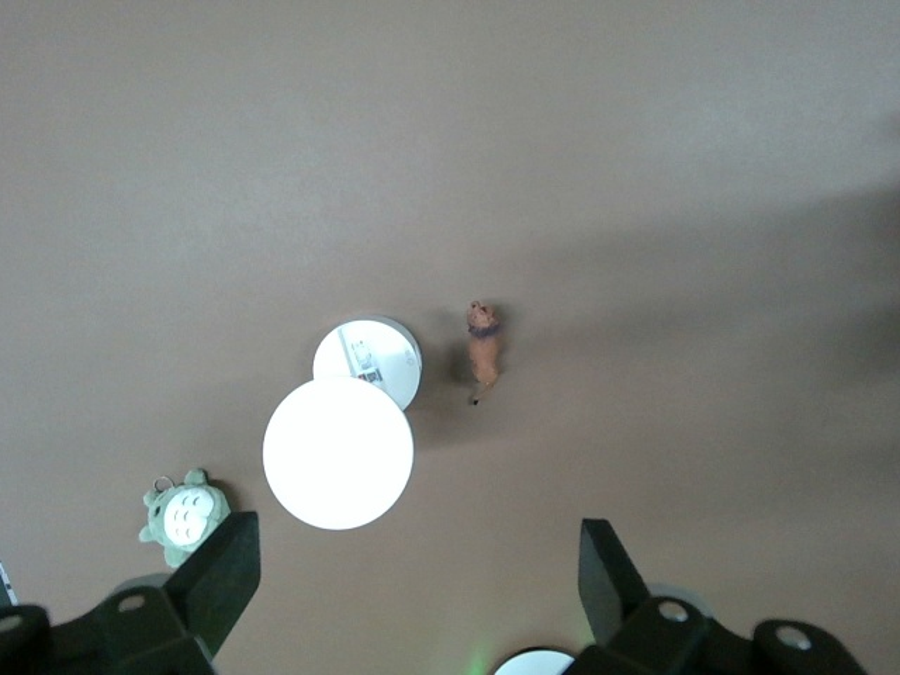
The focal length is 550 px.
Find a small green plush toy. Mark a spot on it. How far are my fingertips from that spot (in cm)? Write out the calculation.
Where the fingertips would meet: at (420, 549), depth ≈ 16.4 cm
Small green plush toy: at (182, 515), depth ≈ 61.0 cm
Forward = object depth − fingertip depth = 61.0 − 16.4 = 44.6 cm
Right of the fingertips ≈ -29.7 cm
Down from the fingertips ≈ 13.2 cm
Total distance = √(forward² + right² + down²) = √(44.6² + (-29.7)² + 13.2²) = 55.2 cm
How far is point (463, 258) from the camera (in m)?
0.603
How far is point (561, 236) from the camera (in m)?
0.597
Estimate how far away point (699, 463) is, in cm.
65.7
